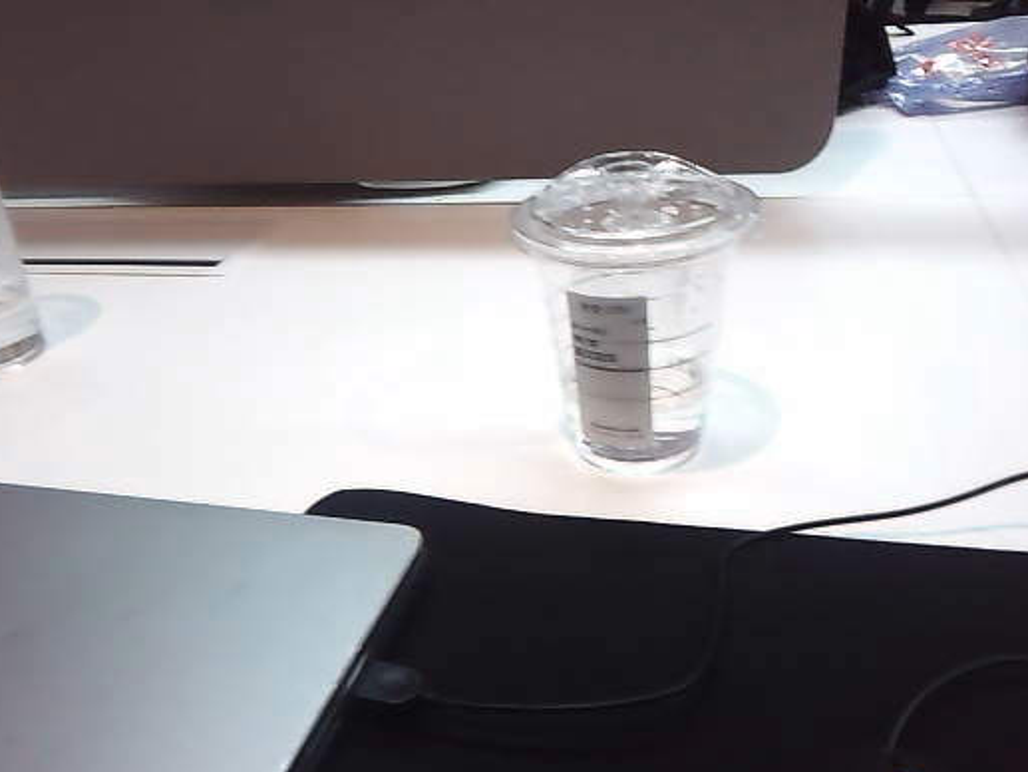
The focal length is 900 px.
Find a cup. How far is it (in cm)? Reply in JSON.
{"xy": [629, 237], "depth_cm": 32.6}
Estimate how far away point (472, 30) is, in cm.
63.7
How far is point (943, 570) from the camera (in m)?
0.313
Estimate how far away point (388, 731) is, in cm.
27.2
